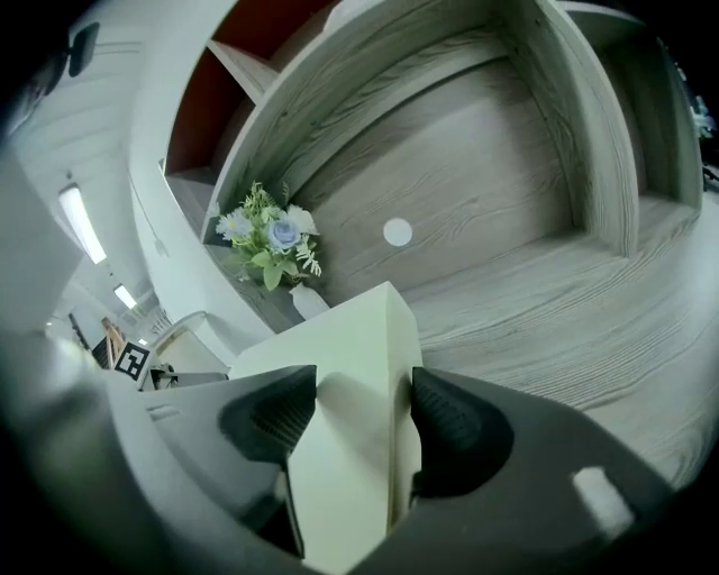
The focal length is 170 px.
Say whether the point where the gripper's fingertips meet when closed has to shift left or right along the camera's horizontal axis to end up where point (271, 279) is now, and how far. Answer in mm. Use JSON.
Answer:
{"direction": "left", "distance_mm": 123}

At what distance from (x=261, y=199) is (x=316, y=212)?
4.48 inches

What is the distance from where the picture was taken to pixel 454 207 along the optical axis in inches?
9.17

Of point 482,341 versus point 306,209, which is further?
point 306,209

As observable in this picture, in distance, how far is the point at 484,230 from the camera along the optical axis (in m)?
0.234

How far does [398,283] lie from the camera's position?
0.337m

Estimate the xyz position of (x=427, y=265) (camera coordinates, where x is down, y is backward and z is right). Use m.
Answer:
(-0.035, -0.299, 0.118)

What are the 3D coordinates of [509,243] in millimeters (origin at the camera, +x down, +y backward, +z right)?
(-69, -227, 243)

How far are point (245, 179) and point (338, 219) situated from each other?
175 millimetres

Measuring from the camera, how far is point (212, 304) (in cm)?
80.2

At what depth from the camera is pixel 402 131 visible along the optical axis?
0.194m

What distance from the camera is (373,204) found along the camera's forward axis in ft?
0.892

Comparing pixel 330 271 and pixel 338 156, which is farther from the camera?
pixel 330 271

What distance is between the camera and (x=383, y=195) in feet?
0.850

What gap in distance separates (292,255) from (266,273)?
0.050 m

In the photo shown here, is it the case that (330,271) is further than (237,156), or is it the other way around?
(330,271)

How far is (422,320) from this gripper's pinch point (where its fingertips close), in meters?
0.171

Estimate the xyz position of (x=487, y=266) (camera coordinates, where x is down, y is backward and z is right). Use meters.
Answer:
(-0.030, -0.250, 0.209)

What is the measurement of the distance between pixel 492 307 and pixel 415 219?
0.177 m

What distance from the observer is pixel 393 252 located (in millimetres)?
307

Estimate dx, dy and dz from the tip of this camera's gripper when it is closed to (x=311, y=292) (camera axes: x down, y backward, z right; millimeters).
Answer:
(-35, -259, -107)

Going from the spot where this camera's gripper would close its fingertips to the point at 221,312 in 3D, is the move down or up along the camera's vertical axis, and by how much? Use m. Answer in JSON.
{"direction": "down", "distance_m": 0.110}

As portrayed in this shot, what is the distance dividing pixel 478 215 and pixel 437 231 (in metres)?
0.070

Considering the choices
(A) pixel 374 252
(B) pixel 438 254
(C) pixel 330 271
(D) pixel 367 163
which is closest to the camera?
(D) pixel 367 163

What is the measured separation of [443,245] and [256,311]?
0.403 m

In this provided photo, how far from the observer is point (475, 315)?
7.60 inches

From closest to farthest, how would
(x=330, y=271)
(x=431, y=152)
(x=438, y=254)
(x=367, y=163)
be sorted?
(x=431, y=152)
(x=367, y=163)
(x=438, y=254)
(x=330, y=271)
